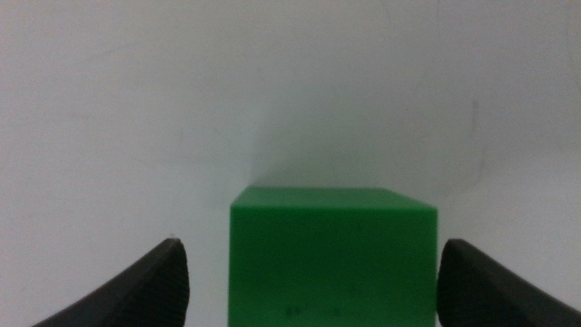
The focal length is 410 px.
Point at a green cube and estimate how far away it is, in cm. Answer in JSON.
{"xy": [333, 245], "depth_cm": 10.2}
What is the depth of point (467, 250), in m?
0.108
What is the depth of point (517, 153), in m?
0.148
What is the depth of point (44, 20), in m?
0.140
